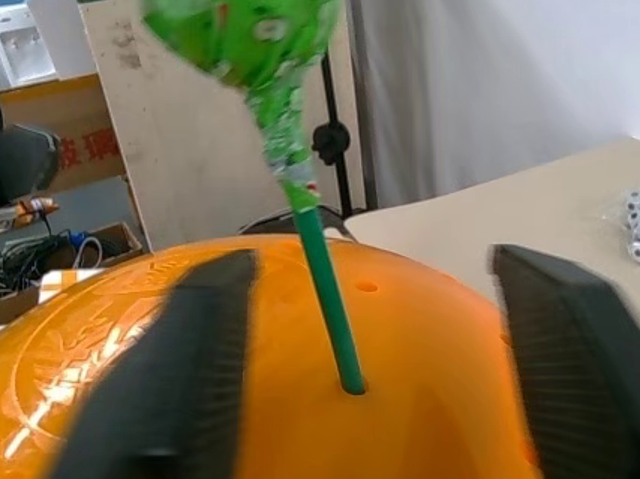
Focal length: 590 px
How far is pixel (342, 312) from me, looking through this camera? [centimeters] 10.5 centimeters.
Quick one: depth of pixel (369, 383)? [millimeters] 110 millimeters.
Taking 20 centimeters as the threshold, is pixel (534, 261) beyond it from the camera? No.
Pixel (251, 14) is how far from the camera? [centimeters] 8.6 centimeters.
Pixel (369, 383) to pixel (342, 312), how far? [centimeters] 1.6 centimeters.
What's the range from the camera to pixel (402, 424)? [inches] 4.1 inches.
